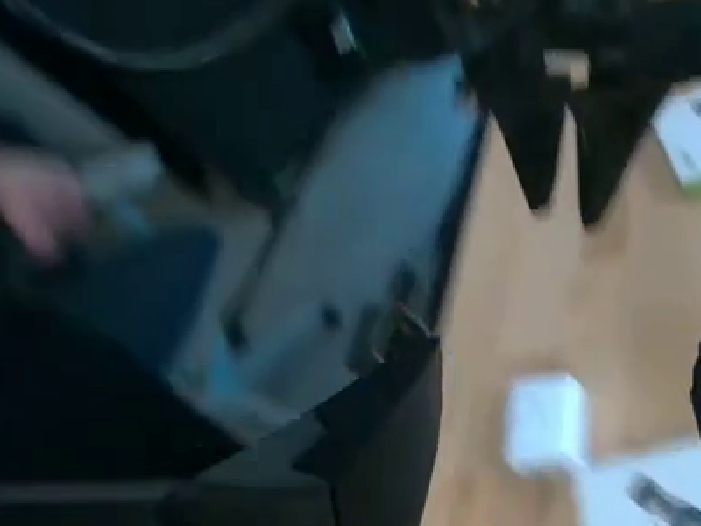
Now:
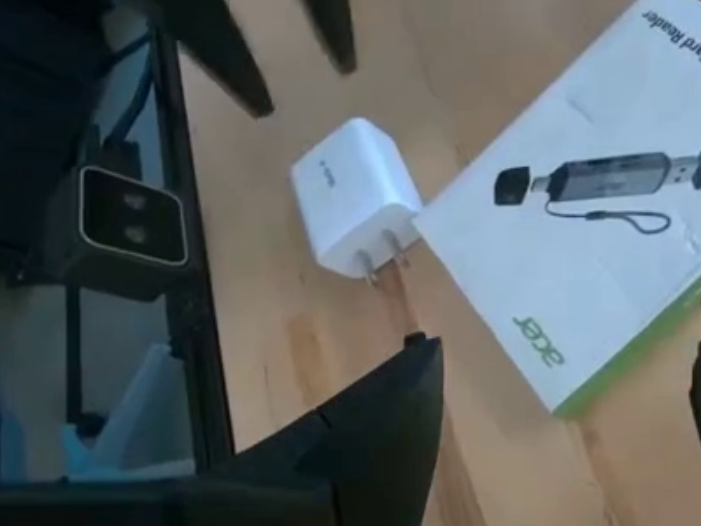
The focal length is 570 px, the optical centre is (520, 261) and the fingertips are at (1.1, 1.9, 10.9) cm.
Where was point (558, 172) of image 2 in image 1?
[684, 510]
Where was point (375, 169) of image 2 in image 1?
[564, 426]
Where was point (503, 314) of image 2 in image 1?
out of view
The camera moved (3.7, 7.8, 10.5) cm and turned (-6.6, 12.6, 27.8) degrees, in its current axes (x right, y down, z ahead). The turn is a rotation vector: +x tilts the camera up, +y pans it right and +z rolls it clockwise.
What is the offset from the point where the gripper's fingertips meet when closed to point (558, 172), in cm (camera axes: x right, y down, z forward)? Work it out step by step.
Match in image 1: (684, 510)
Lens distortion: small
Corrected for the turn = (684, 510) rotated by (6.6, -12.6, -27.8) degrees = (628, 360)
Parallax in y = 360 − 172 = 188 px
Pixels from centre = 360 − 261 = 99 px
Depth = (focal length × move down − pixels from centre × move ahead) / parallax = (570 × 7.8 − 99 × 10.5) / 188 = (4446 − 1039.5) / 188 = 3406.5 / 188 = 18.1 cm
Right of the camera = (x − centre x) × depth / focal length = (558 − 520) × 18.1 / 570 = 1.2 cm
Down from the camera = (y − centre y) × depth / focal length = (172 − 261) × 18.1 / 570 = -2.8 cm
Offset = (right, down, depth) − fingertips = (1.2, -2.8, 18.1) − (1.1, 1.9, 10.9) = (0.1, -4.7, 7.2) cm
Would the fingertips close on that exact spot? no
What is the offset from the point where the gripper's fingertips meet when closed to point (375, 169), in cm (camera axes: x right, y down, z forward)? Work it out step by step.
Match in image 1: (564, 426)
Lens distortion: small
Corrected for the turn = (564, 426) rotated by (6.6, -12.6, -27.8) degrees = (498, 350)
Parallax in y = 350 − 169 = 181 px
Pixels from centre = 350 − 261 = 89 px
Depth = (focal length × move down − pixels from centre × move ahead) / parallax = (570 × 7.8 − 89 × 10.5) / 181 = (4446 − 934.5) / 181 = 3511.5 / 181 = 19.4 cm
Right of the camera = (x − centre x) × depth / focal length = (375 − 520) × 19.4 / 570 = -4.9 cm
Down from the camera = (y − centre y) × depth / focal length = (169 − 261) × 19.4 / 570 = -3.1 cm
Offset = (right, down, depth) − fingertips = (-4.9, -3.1, 19.4) − (1.1, 1.9, 10.9) = (-6.0, -5.0, 8.5) cm
Would the fingertips close on that exact spot? no
